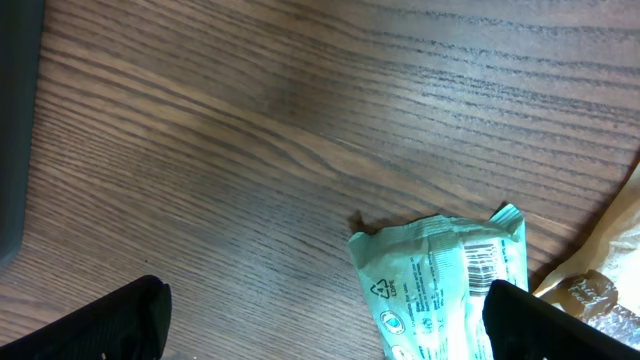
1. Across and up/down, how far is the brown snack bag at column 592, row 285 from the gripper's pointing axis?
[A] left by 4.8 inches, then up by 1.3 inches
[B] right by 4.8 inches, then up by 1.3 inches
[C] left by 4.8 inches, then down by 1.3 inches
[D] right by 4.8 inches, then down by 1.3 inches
[D]
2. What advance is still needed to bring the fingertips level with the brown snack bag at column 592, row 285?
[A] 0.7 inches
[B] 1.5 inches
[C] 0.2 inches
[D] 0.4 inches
[B]
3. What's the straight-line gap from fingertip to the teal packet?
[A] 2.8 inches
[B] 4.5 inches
[A]
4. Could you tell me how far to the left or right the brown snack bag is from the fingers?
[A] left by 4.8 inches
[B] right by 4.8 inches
[B]
